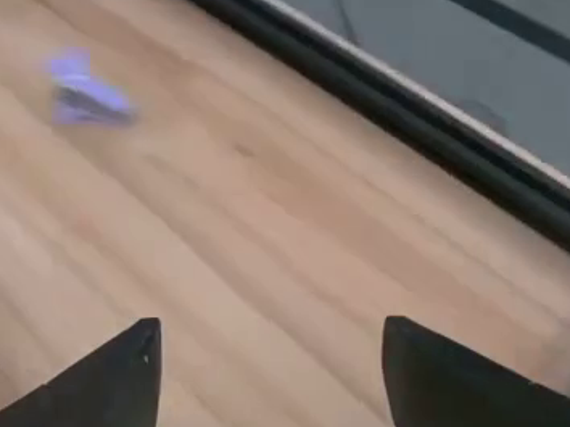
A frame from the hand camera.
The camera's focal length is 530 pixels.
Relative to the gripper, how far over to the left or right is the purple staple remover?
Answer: Looks like 98 mm to the left.
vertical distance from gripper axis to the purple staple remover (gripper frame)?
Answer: The purple staple remover is 27 mm up.
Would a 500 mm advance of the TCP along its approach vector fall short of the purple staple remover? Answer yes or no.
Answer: No.
